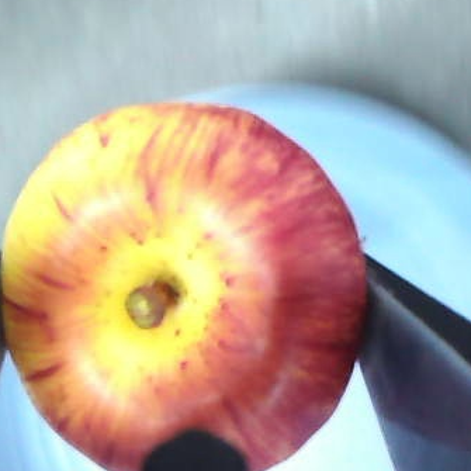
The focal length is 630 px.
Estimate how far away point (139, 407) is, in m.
0.10
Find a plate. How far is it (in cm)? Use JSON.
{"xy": [435, 218], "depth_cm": 24.0}
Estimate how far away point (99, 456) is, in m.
0.11
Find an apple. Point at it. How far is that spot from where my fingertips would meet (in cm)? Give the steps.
Where the fingertips would meet: pixel (184, 267), depth ≈ 13.4 cm
Apple: pixel (182, 270), depth ≈ 10.5 cm
Ahead = object depth − fingertip depth = 10.5 − 13.4 = -2.9 cm
Right of the fingertips ≈ 0.0 cm
Down from the fingertips ≈ -0.5 cm
Straight-line distance = √(ahead² + right² + down²) = √((-2.9)² + 0.0² + (-0.5)²) = 2.9 cm
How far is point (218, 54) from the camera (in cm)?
24.2
